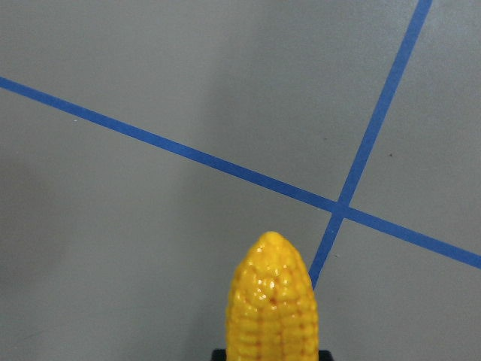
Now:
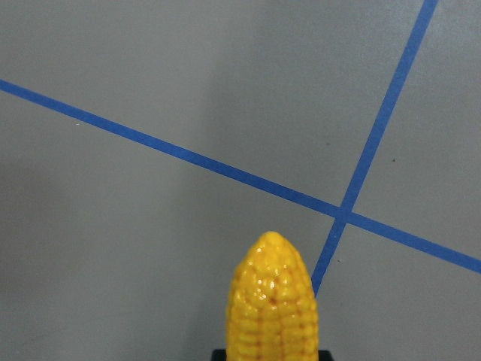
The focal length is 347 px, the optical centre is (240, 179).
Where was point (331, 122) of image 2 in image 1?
[328, 117]
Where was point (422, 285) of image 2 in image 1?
[420, 280]
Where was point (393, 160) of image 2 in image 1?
[390, 155]
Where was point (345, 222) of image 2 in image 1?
[342, 217]
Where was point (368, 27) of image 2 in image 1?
[365, 22]
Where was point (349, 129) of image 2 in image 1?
[346, 124]
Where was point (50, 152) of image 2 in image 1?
[48, 148]
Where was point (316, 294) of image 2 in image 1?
[315, 293]
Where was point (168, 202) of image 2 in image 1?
[165, 198]
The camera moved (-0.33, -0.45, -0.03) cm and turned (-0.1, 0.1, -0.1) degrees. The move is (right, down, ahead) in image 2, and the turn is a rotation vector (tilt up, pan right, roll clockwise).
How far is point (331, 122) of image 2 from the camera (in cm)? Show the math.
Match in image 1: (328, 117)
Lens distortion: small
Without the rotation = (328, 117) rotated by (0.1, -0.1, 0.1) degrees = (327, 117)
Disparity in y = 117 − 122 = -5 px, too small to triangulate
Depth ≈ 29.4 cm
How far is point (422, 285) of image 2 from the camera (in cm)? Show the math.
Match in image 1: (420, 280)
Lens distortion: small
Without the rotation = (420, 280) rotated by (0.1, -0.1, 0.1) degrees = (419, 280)
Disparity in y = 280 − 285 = -5 px, too small to triangulate
Depth ≈ 28.8 cm
